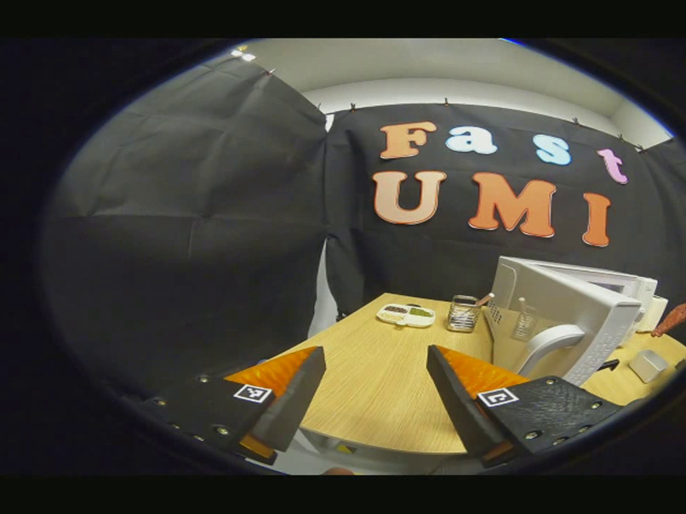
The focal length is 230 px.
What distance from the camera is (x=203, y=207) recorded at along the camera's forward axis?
646 millimetres

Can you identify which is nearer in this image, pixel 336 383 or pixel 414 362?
pixel 336 383

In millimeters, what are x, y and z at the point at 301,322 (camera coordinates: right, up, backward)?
(-216, -373, -1106)

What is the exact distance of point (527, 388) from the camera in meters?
0.058

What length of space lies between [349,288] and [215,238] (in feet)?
2.410

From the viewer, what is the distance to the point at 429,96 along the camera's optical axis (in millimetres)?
886

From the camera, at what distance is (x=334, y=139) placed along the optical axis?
3.731ft

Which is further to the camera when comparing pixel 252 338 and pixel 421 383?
pixel 252 338

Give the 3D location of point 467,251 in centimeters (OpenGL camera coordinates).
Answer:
(49.6, 2.7, -81.5)

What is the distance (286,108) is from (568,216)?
139.4 centimetres

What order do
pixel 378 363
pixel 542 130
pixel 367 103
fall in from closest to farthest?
pixel 378 363
pixel 542 130
pixel 367 103

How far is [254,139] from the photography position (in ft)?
2.524

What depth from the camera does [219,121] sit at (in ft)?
2.012

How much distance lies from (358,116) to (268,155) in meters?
0.605

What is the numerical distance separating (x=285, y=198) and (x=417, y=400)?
952 millimetres

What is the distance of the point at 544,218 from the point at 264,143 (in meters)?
1.202

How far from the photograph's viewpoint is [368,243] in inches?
42.03

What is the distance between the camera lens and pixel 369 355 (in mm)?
423

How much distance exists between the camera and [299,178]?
1.022 m

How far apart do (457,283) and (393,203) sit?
1.605 feet

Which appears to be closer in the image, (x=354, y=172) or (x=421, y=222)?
(x=421, y=222)

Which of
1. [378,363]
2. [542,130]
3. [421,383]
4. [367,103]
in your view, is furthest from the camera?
[367,103]

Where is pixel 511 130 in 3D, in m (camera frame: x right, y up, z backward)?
(0.728, 0.669, -0.664)
